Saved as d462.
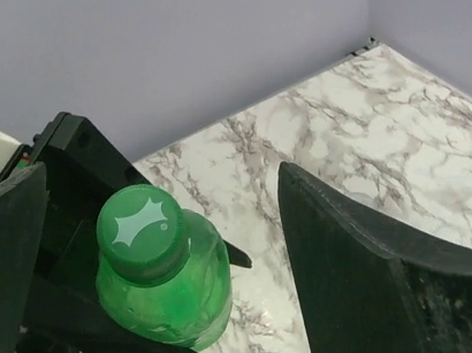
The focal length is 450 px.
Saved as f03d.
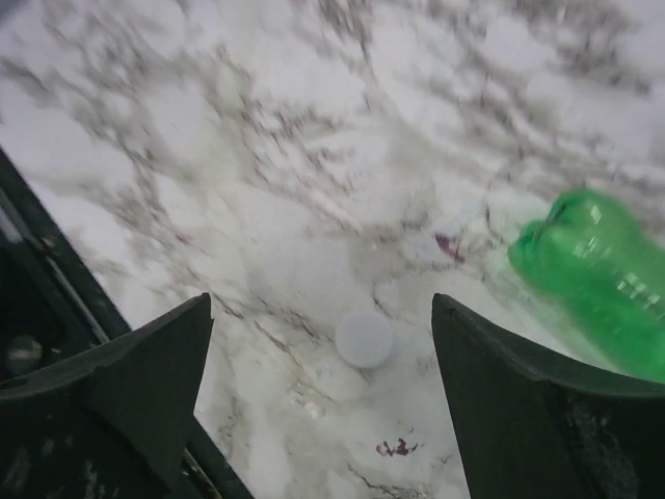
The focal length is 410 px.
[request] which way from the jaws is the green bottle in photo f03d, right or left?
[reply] Right.
